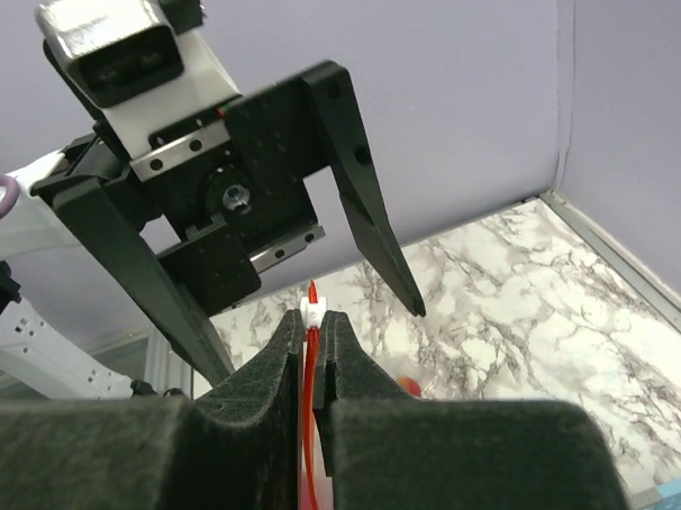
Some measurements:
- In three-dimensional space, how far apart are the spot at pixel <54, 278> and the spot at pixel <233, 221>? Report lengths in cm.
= 69.2
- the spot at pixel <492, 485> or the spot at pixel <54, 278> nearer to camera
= spot at pixel <492, 485>
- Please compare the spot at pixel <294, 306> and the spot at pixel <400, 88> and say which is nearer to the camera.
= spot at pixel <400, 88>
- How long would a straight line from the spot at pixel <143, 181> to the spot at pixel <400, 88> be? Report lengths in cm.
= 55.6
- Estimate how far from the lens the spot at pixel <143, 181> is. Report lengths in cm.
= 20.4
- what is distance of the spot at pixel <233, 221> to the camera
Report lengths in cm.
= 24.0
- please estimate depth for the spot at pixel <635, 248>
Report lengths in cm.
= 69.1
